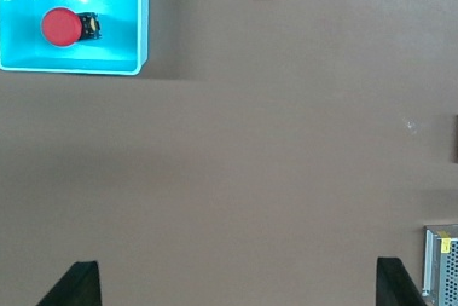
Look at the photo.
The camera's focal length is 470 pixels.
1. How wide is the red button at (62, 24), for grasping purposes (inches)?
1.5 inches.
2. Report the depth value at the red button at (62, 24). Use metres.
0.458 metres.
